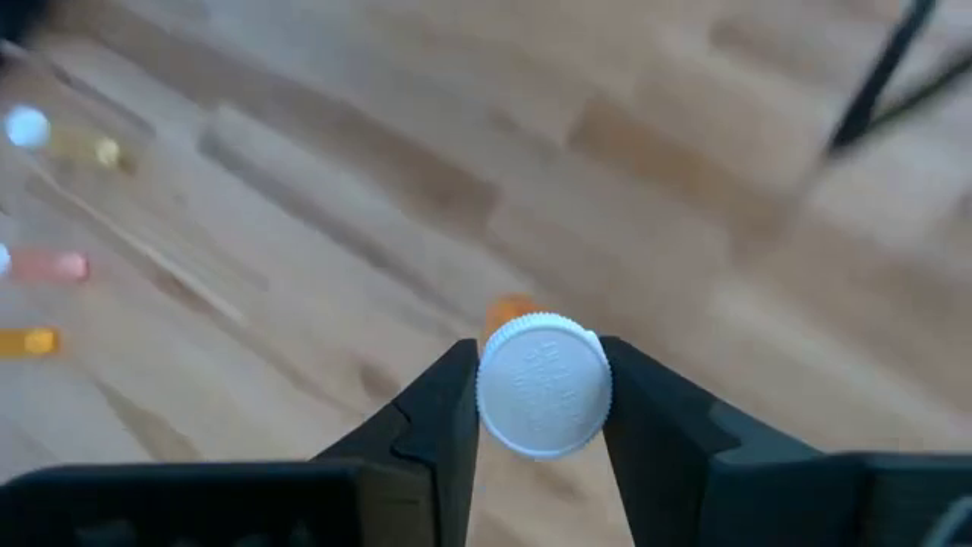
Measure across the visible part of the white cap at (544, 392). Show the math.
Actual span: about 2.7 cm
Edge pixels: (544, 313), (544, 458)
Span in pixels = 458 - 313 = 145 px
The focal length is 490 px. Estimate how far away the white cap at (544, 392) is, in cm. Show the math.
Distance from the camera = focal length * actual span / span in pixels = 490 * 2.7 / 145 = 9.1 cm
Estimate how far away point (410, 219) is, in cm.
33.4
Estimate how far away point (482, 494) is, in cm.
30.8
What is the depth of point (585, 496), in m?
0.295
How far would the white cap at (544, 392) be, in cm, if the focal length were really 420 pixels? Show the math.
Distance from the camera = focal length * actual span / span in pixels = 420 * 2.7 / 145 = 7.8 cm
